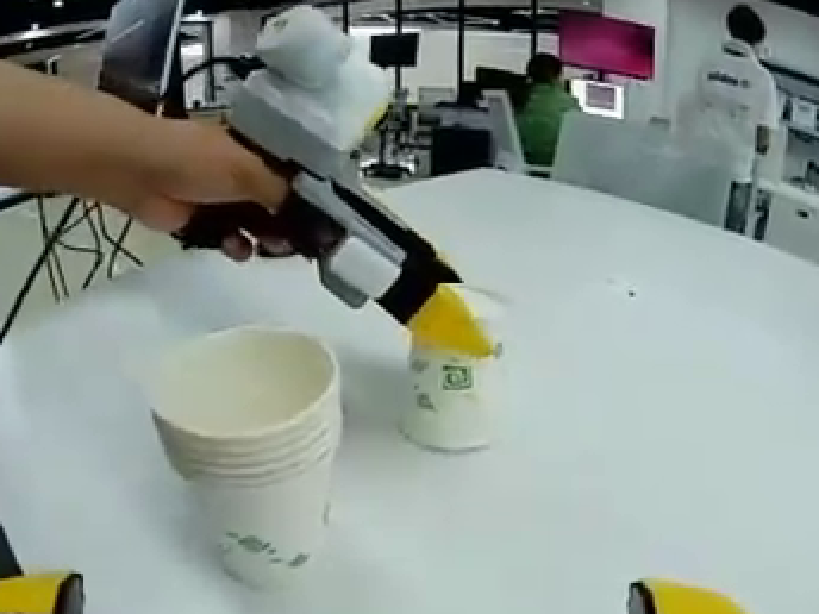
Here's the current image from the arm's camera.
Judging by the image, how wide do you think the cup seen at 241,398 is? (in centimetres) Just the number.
6.0
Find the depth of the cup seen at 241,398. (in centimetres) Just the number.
21.1
